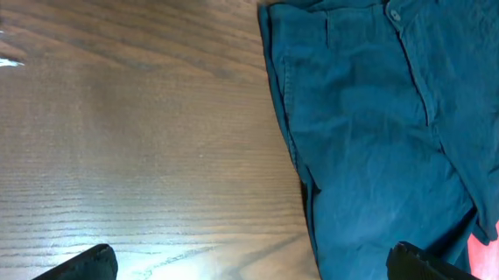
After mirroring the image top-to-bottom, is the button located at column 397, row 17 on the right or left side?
right
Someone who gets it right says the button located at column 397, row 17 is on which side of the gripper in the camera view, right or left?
right
